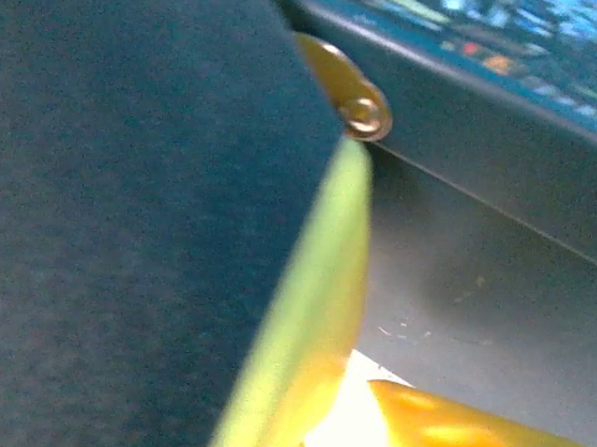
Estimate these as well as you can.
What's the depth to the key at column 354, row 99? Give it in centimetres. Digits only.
7.1

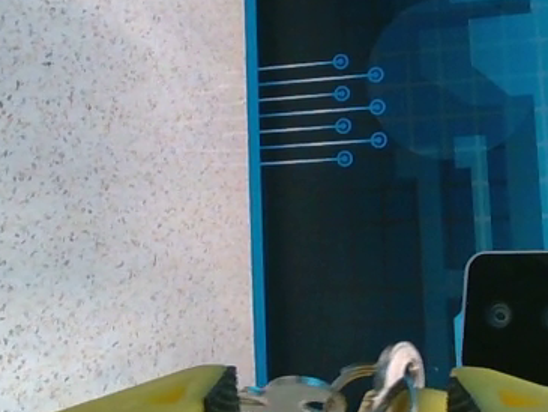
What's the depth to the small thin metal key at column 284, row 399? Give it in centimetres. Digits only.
10.4

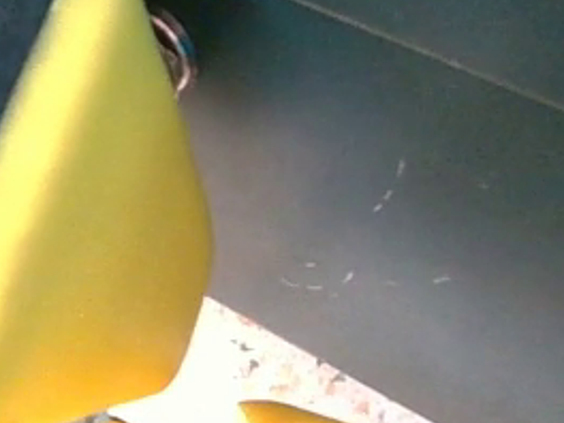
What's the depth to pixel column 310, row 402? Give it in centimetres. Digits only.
18.2

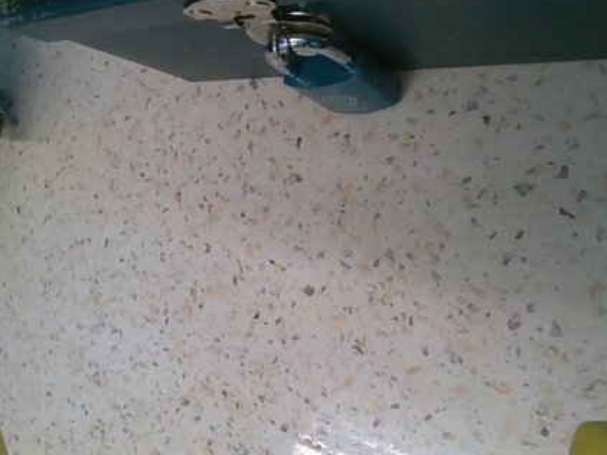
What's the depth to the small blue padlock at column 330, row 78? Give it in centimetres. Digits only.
14.9

